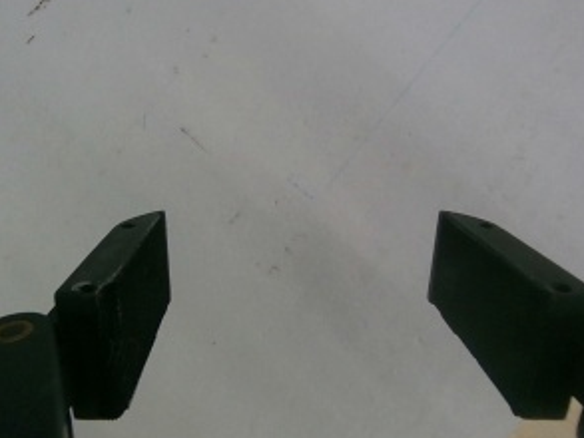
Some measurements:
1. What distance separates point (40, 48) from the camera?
It's roughly 18.9 centimetres from the lens.
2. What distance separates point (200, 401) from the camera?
It's roughly 18.1 centimetres from the lens.
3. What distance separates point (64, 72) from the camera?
It's roughly 18.8 centimetres from the lens.
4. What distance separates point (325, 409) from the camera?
It's roughly 18.0 centimetres from the lens.
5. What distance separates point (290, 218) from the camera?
It's roughly 18.4 centimetres from the lens.
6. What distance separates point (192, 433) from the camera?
It's roughly 18.1 centimetres from the lens.
